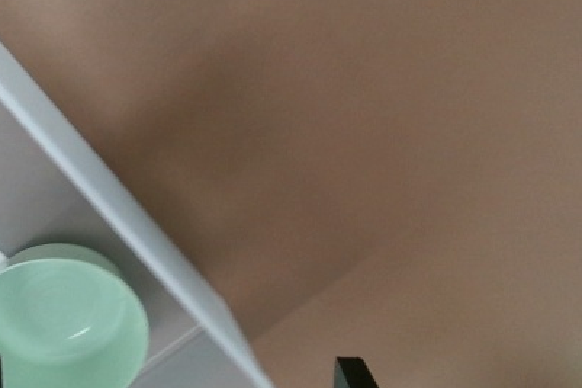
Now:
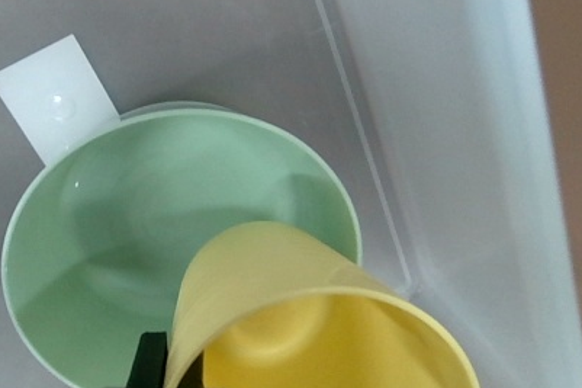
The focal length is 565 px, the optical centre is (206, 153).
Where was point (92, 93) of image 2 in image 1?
out of view
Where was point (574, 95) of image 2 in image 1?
[273, 181]
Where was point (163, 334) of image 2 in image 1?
on the gripper
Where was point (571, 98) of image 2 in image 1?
[272, 183]
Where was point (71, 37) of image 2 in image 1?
out of view
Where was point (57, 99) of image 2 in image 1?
out of view
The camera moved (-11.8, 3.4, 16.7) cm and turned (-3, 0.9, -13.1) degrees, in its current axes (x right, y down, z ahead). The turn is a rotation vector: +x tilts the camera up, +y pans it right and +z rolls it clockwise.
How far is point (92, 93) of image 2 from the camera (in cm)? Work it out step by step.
In image 1: out of view, so can't triangulate
Depth ≈ 21.0 cm
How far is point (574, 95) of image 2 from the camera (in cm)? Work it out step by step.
In image 1: (273, 181)
Lens distortion: small
With the camera's turn undone = (273, 181) rotated by (3, -0.9, 13.1) degrees = (259, 165)
Shift in x = 259 − 574 = -315 px
Pixels from centre = 259 − 206 = 53 px
Depth = (focal length × move right − pixels from centre × move ahead) / shift = (565 × (-11.8) − 53 × 16.7) / (-315) = (-6667 − 885.1) / (-315) = -7552.1 / (-315) = 24.0 cm
